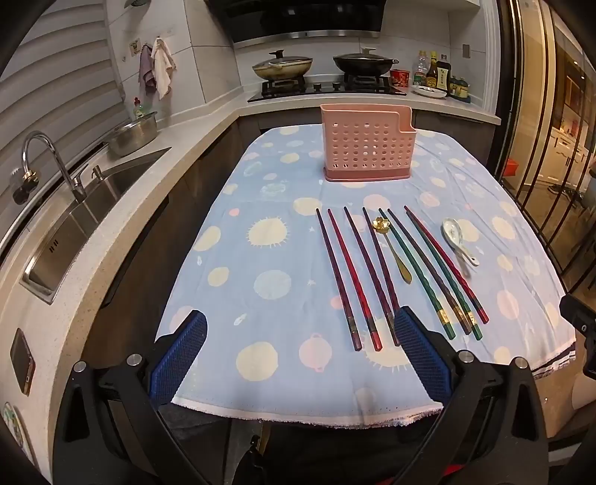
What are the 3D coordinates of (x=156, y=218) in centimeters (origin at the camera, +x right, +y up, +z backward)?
(-30.6, 5.2, -42.4)

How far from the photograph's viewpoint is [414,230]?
1.078 feet

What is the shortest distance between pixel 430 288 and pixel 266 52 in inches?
60.22

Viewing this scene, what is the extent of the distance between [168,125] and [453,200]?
117.5cm

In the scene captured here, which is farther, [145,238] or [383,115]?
[145,238]

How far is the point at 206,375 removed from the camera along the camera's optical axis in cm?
21.0

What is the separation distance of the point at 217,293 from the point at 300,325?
0.12 metres

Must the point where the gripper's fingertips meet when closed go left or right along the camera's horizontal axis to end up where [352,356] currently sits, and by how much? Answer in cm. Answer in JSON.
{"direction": "right", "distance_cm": 5.7}

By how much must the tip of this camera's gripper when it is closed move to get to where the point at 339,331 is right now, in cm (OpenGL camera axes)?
(4.5, -6.3, -10.5)

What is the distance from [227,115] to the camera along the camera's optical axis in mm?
778

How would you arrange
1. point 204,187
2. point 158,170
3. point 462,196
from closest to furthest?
point 462,196 < point 158,170 < point 204,187

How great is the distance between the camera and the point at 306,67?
0.92m

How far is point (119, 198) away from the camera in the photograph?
16.28 inches

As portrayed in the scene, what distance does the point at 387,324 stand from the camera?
23.4cm

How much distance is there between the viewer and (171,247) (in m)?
0.50

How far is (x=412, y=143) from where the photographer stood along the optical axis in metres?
0.38

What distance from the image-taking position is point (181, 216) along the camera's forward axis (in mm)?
542

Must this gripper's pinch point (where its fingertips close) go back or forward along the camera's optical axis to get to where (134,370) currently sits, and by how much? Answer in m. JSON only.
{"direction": "back", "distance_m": 0.074}

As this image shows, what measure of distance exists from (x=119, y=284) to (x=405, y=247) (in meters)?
0.47

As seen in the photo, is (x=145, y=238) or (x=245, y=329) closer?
(x=245, y=329)

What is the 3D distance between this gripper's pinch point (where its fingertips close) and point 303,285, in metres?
0.15

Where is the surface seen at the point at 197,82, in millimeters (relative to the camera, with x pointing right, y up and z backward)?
(-439, 696, -750)

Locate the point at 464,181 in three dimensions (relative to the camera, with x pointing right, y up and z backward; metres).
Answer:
(0.381, 0.138, -0.413)

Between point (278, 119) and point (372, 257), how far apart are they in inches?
32.74

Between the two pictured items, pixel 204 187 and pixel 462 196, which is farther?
pixel 204 187

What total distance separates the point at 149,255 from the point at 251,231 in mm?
252

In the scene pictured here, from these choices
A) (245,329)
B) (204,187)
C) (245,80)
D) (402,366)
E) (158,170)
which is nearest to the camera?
(402,366)
